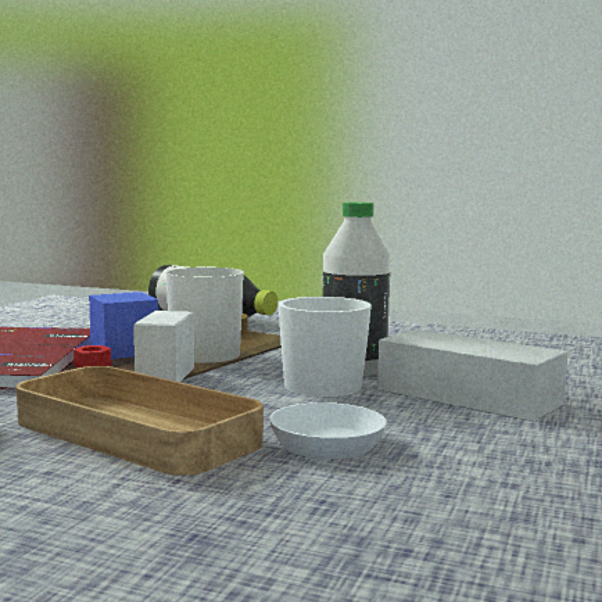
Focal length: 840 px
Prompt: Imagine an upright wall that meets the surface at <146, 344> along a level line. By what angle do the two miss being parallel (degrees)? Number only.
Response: 0

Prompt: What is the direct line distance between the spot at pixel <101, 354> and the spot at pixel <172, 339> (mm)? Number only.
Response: 105

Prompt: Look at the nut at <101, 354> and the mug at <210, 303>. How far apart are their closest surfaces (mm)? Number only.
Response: 66

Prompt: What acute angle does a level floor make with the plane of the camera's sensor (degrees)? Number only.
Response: 81

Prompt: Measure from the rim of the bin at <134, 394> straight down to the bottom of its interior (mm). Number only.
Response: 27

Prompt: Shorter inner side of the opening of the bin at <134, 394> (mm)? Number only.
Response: 89

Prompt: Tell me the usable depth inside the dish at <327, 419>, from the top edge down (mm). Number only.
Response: 16

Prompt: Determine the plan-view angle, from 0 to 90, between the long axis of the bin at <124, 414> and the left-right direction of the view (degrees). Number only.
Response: 35

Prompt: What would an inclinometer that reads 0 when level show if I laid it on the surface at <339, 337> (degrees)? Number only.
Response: 85

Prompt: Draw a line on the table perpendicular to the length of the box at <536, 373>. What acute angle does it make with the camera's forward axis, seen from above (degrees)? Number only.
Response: 37

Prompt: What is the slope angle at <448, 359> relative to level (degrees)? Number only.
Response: 90

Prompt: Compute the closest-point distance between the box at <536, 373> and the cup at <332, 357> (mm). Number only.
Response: 11

